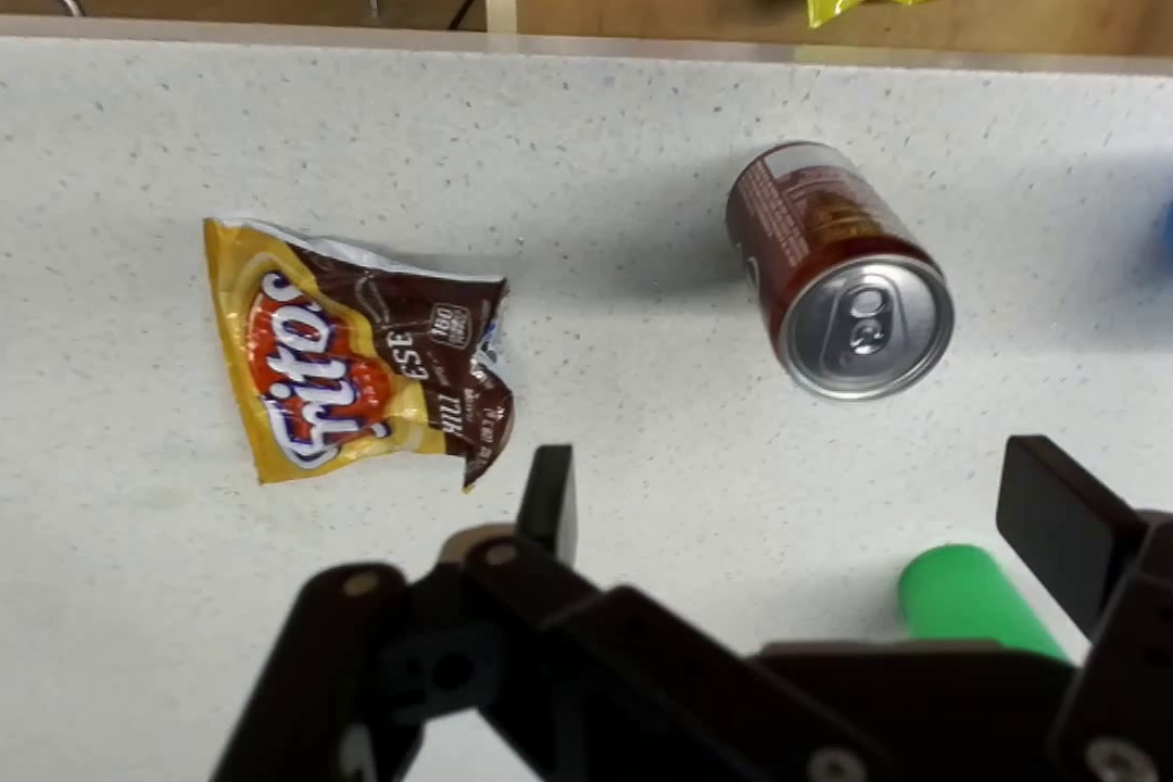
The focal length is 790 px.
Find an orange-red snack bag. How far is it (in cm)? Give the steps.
Position in the image: (354, 329)
Endpoints: (224, 350), (496, 359)
Apparent size = √((496 − 224)² + (359 − 350)²) = 272 px
Real size ≈ 11.3 cm
Distance = focal length × real size ÷ apparent size = 790 × 11.3 ÷ 272 = 32.8 cm
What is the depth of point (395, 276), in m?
0.304
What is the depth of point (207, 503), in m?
0.400
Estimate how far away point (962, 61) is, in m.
0.311
